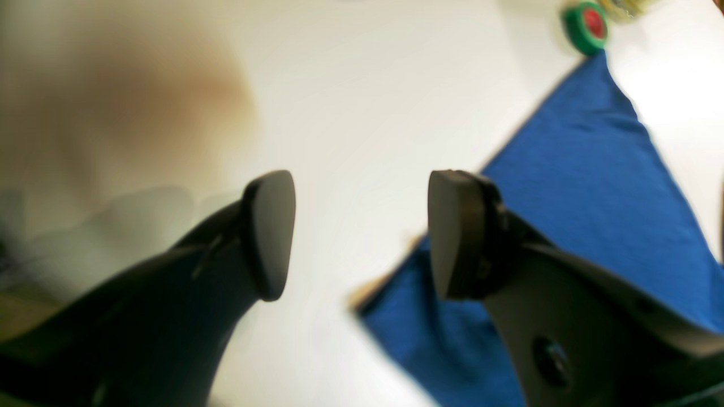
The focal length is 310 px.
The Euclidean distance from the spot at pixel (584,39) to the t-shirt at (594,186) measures 16 cm.
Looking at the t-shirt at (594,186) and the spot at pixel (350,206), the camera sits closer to the spot at pixel (350,206).
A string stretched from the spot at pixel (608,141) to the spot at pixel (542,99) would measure 10 cm.
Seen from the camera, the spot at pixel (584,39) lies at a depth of 32 cm.
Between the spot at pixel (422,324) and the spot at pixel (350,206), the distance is 10 cm.
